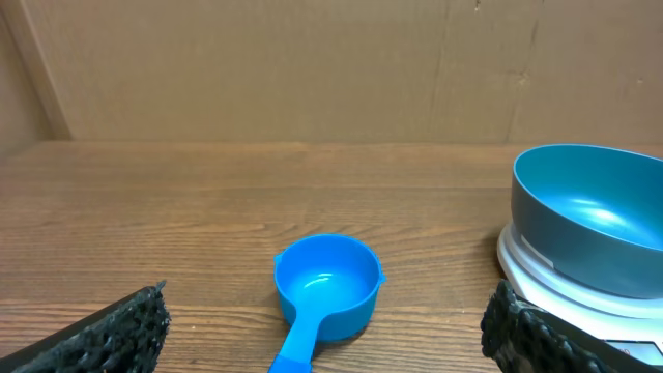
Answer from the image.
Would turning the camera to the right make the white scale at (558, 279) drift toward the edge of the frame? Return JSON.
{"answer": "no"}
If the gripper is at the image centre, which way, right or left, must it move in the image to reach the empty blue bowl at (591, 216)? Return JSON.
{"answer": "right"}
